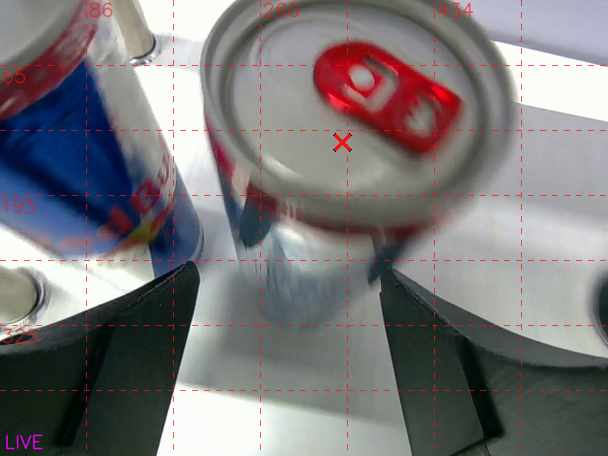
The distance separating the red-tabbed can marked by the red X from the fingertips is 4 inches.
